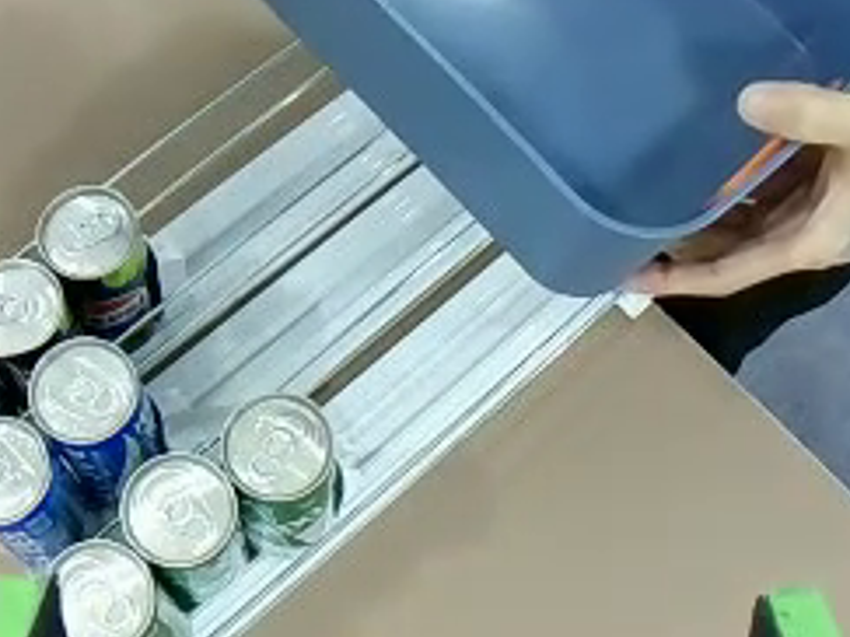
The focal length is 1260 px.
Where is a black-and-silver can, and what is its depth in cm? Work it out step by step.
Location: (183, 512)
Edges: (146, 557), (229, 488)
Size in the image = √((229 - 146)² + (557 - 488)²) = 108 px
Actual size ≈ 4.8 cm
Depth = focal length · actual size / size in the image = 1260 · 4.8 / 108 = 56.0 cm
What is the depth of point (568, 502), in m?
0.695
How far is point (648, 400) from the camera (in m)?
0.721
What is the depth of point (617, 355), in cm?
73.2
